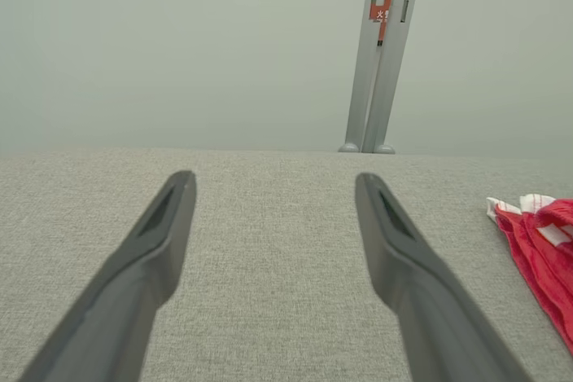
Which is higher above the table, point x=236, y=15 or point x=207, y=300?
point x=236, y=15
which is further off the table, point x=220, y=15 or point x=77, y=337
point x=77, y=337
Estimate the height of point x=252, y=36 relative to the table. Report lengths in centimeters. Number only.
5.4
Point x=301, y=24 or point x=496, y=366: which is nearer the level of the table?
point x=301, y=24
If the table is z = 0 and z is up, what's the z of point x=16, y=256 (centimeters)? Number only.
0.0
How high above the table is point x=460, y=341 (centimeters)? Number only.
14.5
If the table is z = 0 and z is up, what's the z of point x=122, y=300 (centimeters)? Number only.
14.8
